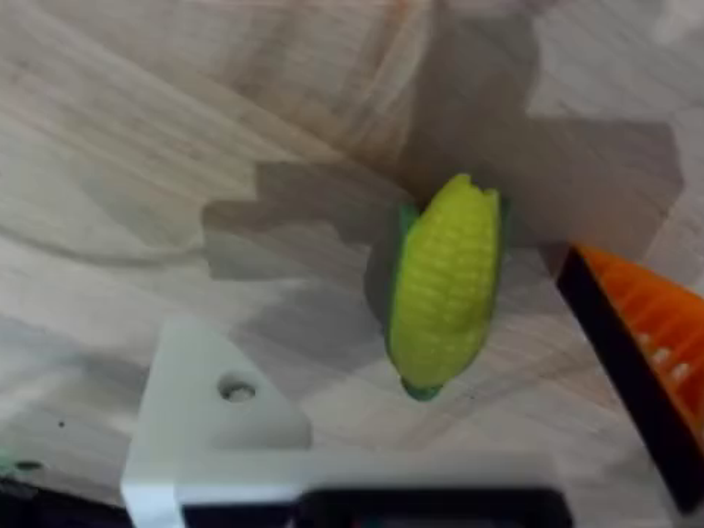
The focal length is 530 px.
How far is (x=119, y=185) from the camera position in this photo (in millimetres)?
174

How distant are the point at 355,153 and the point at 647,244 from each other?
0.361 ft

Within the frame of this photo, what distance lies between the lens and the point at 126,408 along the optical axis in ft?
0.787

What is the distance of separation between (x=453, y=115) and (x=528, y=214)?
1.83 inches

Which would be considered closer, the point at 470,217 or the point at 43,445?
the point at 470,217

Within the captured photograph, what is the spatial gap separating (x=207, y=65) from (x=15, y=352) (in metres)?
0.153

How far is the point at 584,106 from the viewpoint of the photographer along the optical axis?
167 mm

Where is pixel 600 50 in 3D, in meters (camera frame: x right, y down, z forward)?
(0.070, -0.060, 0.158)

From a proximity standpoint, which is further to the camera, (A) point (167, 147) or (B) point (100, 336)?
(B) point (100, 336)

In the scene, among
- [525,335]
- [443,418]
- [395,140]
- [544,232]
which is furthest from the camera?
[443,418]

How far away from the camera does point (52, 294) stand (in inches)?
7.83

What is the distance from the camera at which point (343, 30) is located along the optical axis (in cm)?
15.0

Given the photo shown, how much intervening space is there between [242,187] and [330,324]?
69mm

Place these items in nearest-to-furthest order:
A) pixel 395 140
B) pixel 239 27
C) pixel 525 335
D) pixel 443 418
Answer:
pixel 239 27 → pixel 395 140 → pixel 525 335 → pixel 443 418

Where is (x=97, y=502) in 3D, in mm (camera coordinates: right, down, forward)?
(-142, 133, 286)

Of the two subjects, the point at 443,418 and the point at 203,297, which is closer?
the point at 203,297

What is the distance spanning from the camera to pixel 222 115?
0.531 feet

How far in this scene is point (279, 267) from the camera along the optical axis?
19.6cm

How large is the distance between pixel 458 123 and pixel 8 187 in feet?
0.490

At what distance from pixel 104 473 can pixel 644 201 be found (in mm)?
274

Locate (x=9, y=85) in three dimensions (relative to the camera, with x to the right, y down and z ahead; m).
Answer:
(-0.102, -0.053, 0.153)

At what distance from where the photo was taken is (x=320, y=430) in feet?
0.832

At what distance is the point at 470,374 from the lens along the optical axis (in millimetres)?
234
